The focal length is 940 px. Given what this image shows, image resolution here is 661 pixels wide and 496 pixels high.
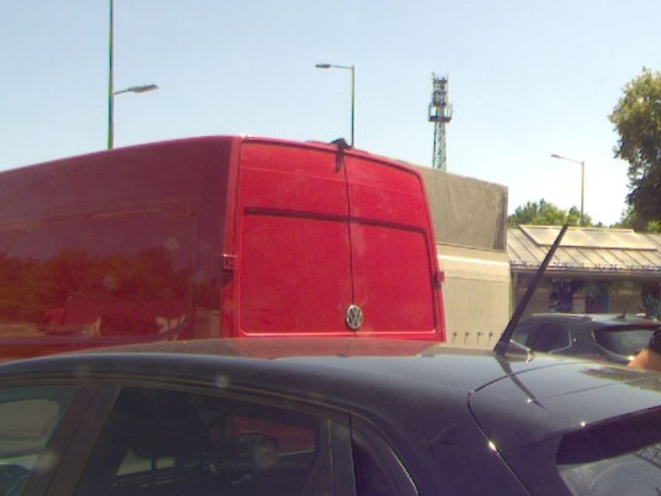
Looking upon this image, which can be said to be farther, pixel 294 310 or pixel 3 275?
pixel 3 275

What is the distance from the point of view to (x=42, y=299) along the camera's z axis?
6300 mm

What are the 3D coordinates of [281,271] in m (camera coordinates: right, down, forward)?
(-0.25, 0.13, 5.29)

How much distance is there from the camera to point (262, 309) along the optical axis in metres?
5.18

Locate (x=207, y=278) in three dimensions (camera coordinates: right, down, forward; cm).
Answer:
(-63, 16, 518)

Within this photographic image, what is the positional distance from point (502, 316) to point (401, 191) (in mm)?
3641

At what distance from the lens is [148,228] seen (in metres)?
5.58

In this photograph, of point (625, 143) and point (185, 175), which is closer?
point (185, 175)

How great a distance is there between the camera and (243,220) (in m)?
5.19

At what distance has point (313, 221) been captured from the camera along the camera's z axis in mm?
5477

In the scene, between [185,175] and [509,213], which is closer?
[185,175]

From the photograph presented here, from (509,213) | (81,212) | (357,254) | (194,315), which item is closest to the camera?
(194,315)

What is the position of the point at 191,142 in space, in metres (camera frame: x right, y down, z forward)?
(-0.74, -0.55, 5.46)

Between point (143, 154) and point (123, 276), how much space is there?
2.23 ft

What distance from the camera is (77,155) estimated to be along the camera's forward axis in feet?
20.7

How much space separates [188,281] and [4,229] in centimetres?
208

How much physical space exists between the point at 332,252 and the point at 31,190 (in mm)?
2230

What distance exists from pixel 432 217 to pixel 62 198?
7.56 feet

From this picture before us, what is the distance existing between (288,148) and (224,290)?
886mm

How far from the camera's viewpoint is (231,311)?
506cm

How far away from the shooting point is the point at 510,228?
9.59 metres

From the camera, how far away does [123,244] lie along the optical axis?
18.8 ft

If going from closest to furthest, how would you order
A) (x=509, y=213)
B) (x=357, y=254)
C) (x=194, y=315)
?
(x=194, y=315) → (x=357, y=254) → (x=509, y=213)
